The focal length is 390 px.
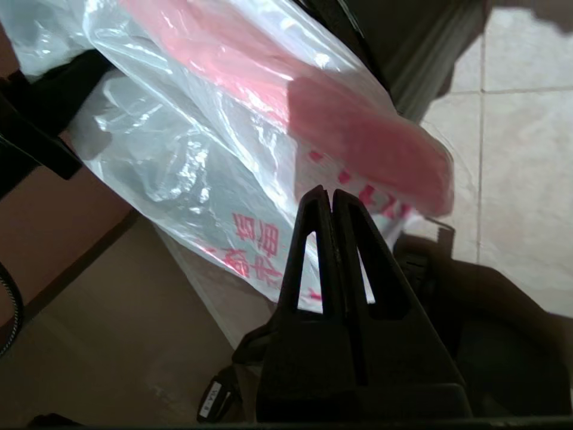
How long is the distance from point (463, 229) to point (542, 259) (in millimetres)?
105

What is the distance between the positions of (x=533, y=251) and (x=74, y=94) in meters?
0.534

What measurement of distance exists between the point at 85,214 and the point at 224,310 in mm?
501

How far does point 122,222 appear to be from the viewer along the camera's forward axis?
74.3cm

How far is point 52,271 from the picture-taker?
2.105ft

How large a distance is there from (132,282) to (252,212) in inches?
29.81

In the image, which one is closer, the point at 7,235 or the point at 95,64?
the point at 95,64

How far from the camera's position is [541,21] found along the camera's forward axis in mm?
334

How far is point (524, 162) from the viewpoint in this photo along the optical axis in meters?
0.422

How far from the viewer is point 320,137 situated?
0.486ft

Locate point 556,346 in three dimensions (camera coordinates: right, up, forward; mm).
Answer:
(420, -205, 581)

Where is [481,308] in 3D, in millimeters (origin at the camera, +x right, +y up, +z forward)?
(308, -147, 597)

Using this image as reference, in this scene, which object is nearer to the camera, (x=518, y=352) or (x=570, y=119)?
(x=570, y=119)

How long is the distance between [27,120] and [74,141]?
38 mm

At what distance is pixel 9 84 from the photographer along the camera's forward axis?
23.0 centimetres

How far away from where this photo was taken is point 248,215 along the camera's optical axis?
245mm

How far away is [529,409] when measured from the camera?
1.515 ft

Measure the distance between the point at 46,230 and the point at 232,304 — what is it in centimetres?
50.3

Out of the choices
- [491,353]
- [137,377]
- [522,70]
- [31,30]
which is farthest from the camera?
[137,377]

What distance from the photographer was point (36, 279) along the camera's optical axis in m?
0.624

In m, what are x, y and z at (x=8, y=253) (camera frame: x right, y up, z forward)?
(-0.414, -0.057, 0.586)

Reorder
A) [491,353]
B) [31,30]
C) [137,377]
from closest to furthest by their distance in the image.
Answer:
[31,30] → [491,353] → [137,377]

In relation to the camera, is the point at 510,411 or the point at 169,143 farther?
the point at 510,411
